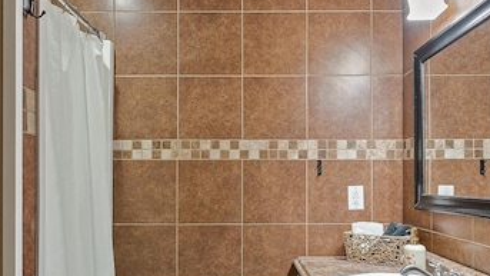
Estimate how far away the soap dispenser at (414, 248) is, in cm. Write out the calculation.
Edges: (413, 227), (415, 266)
Physical span ~ 15.8 cm
Apparent span = sqrt((415 - 413)**2 + (266 - 227)**2) = 39 px
Focal length ~ 480 px
Distance from the camera = focal length * physical span / apparent span = 480 * 15.8 / 39 = 194.5 cm
